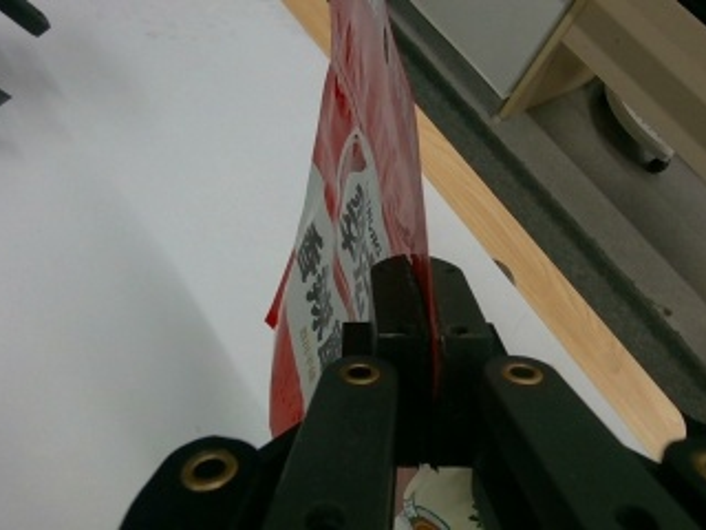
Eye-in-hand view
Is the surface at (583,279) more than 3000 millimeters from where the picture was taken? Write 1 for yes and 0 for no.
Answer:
0
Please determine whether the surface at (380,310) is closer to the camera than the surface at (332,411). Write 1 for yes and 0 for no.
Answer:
0
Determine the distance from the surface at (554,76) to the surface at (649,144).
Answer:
437 millimeters.
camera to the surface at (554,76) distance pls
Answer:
1582 millimeters.
